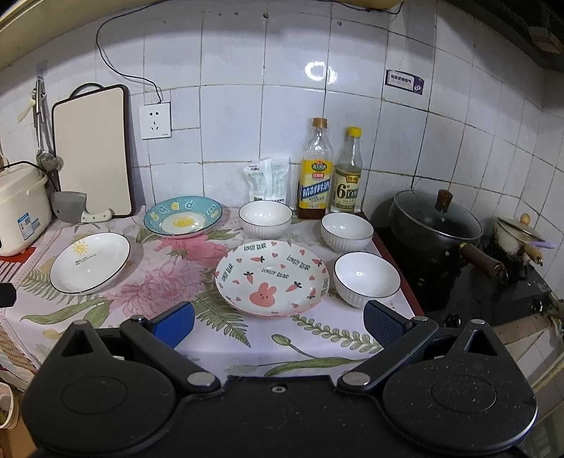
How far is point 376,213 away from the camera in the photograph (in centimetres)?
76.7

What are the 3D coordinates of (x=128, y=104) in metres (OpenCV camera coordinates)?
(-0.388, -0.366, 0.529)

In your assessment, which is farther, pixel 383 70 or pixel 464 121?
pixel 464 121

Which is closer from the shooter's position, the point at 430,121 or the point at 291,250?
the point at 291,250

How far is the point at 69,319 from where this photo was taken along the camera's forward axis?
0.36 metres

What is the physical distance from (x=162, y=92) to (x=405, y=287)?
2.368ft

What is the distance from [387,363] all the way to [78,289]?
564mm

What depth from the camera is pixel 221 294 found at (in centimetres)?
41.8

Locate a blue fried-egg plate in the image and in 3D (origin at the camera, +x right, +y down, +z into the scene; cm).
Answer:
(183, 216), at (-25.2, -7.7, 66.1)

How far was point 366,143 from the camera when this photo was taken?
645 mm

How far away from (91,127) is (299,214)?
0.63 meters

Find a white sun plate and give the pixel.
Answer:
(90, 262)

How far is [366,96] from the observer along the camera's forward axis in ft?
1.87

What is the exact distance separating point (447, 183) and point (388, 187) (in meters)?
0.23

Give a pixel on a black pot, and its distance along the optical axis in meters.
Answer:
[436,226], 0.509 meters

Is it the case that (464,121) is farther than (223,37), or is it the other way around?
(464,121)

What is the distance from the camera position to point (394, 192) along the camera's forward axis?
0.73 meters

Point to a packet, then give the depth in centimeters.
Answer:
(265, 179), 65.2 centimeters

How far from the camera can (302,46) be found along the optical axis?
49.2cm

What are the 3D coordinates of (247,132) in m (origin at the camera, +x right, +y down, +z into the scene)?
(-0.078, -0.283, 0.614)

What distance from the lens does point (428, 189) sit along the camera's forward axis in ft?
2.38

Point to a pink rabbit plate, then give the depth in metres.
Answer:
(271, 278), 0.497 metres
